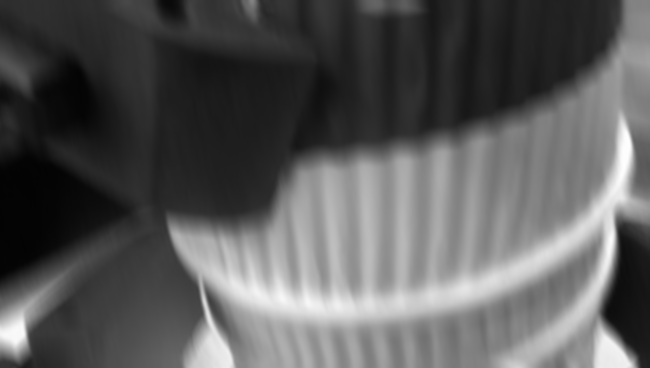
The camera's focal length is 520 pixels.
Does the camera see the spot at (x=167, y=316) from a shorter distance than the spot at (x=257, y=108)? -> no
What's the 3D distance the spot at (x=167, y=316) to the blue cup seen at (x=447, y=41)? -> Estimated: 5.8 centimeters.
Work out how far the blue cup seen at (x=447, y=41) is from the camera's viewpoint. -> It's roughly 4.4 centimeters from the lens.
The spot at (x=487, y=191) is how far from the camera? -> I'd estimate 5.1 centimeters.
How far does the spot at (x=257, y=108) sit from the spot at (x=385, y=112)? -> It's about 1.1 centimeters.
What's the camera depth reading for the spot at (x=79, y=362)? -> That's 6.3 centimeters.
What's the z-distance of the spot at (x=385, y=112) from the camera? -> I'd estimate 4.6 centimeters.
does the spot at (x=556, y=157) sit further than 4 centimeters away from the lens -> yes
